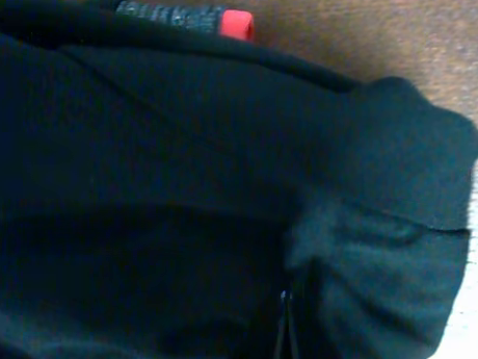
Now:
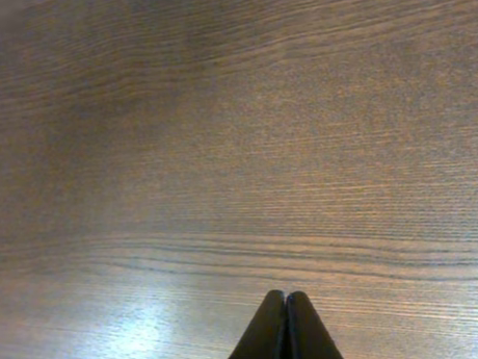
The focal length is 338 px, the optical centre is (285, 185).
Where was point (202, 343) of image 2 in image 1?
out of view
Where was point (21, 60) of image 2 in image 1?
out of view
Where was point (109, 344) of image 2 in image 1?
out of view
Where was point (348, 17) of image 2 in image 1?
out of view
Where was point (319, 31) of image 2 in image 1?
out of view
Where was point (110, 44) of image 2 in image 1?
out of view
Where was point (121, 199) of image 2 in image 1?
out of view
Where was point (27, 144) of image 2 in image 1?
out of view
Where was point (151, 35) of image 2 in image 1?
out of view
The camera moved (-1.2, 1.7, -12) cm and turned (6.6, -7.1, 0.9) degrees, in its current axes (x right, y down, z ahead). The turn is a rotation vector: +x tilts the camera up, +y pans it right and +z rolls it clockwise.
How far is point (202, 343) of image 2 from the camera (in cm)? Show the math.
Match in image 1: out of view, so can't triangulate
Depth by eye ~ 30.6 cm
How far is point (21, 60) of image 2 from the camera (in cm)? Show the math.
Match in image 1: out of view, so can't triangulate
Depth by eye ~ 34.9 cm
